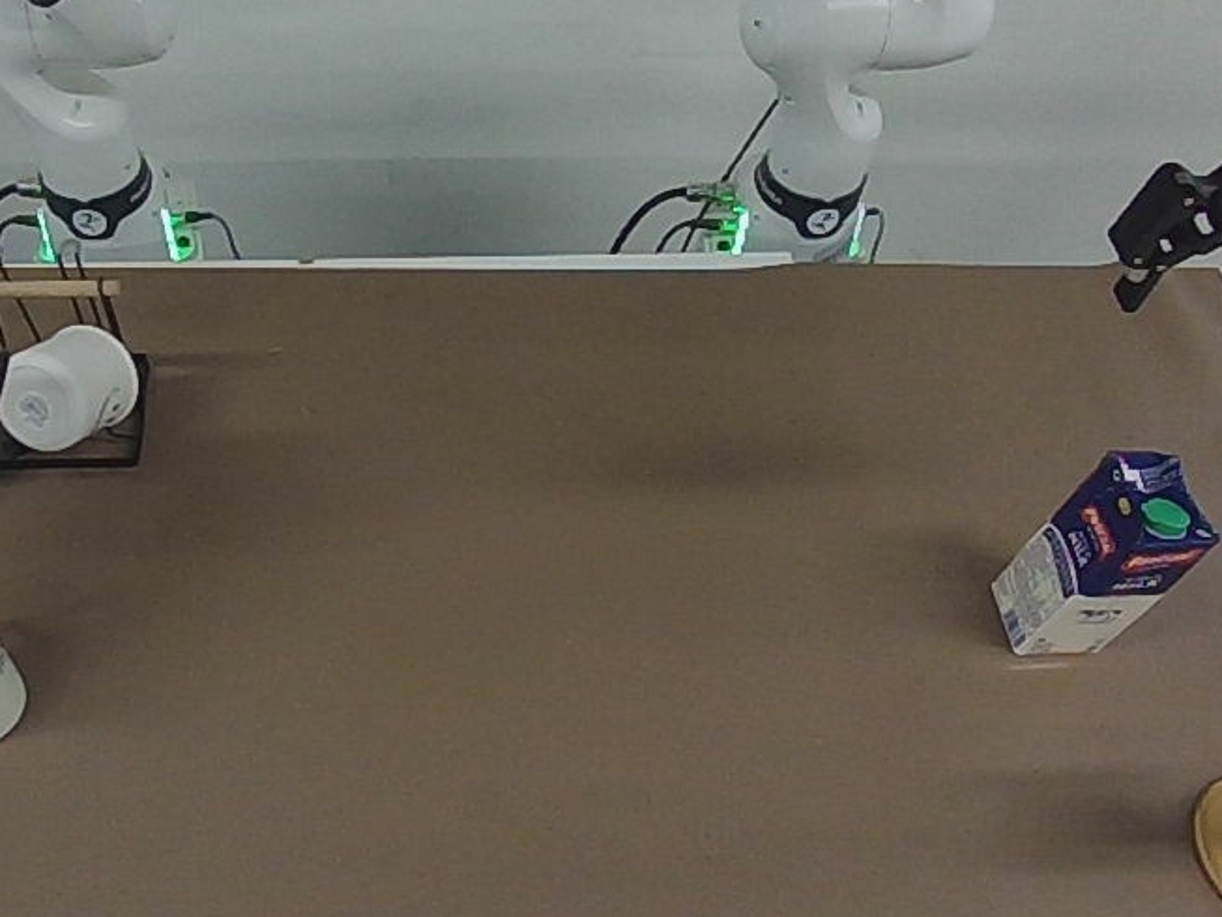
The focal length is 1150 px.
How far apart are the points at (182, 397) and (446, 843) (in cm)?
51.5
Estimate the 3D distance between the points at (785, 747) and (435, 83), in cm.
122.4
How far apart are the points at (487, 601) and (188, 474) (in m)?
0.31
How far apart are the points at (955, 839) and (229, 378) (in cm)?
77.0
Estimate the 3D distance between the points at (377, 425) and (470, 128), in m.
0.90
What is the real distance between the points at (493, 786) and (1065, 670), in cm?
49.9
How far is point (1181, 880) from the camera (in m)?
0.88
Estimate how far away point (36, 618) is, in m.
0.99
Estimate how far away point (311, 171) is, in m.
1.91
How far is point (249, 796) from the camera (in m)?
0.90
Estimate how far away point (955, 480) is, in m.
1.09
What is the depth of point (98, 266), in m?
1.33
